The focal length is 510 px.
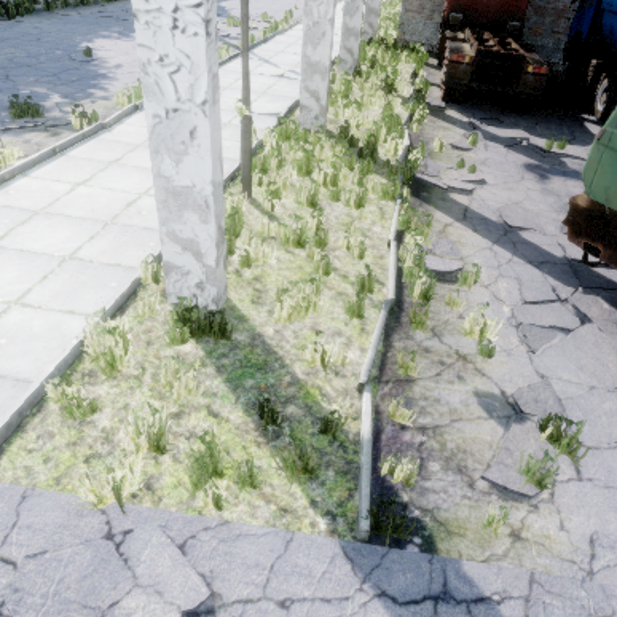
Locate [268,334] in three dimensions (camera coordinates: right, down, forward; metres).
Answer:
(-0.40, 0.27, 5.70)

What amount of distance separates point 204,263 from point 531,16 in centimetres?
2184

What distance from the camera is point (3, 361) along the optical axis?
5209 mm

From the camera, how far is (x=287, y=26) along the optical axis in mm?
22909

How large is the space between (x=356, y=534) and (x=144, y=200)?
20.1ft

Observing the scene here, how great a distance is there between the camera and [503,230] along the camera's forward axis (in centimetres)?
811

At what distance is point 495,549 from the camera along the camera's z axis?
3.78 m

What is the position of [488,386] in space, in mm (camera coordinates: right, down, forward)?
(1895, 810, 5166)

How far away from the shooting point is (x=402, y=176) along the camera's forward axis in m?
9.32

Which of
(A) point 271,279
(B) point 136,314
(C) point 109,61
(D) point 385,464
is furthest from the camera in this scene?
(C) point 109,61

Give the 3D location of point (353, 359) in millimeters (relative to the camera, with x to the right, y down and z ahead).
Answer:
(500, 534, 5421)

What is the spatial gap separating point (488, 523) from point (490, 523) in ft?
0.05

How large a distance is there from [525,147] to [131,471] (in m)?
11.4

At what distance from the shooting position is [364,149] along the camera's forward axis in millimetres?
10601

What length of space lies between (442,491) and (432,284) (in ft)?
8.94

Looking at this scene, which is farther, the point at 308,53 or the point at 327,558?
the point at 308,53

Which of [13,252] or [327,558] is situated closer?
[327,558]

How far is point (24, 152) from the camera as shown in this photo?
931 cm

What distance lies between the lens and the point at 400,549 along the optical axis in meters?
3.78

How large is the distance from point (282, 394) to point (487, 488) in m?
2.02

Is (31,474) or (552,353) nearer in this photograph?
(31,474)

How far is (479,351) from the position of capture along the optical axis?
18.4ft

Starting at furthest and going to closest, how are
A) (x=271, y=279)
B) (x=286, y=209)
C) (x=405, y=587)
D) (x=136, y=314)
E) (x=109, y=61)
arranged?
(x=109, y=61), (x=286, y=209), (x=271, y=279), (x=136, y=314), (x=405, y=587)
